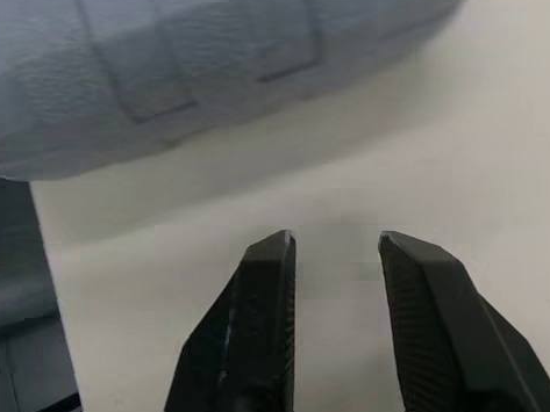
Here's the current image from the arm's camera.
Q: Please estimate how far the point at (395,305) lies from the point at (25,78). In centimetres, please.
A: Approx. 7.7 cm
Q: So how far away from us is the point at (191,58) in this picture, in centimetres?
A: Approx. 7.9 cm
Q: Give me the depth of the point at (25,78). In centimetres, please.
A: Approx. 7.8 cm
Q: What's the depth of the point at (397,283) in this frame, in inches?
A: Approx. 3.3 in
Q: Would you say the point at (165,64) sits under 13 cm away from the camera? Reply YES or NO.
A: YES
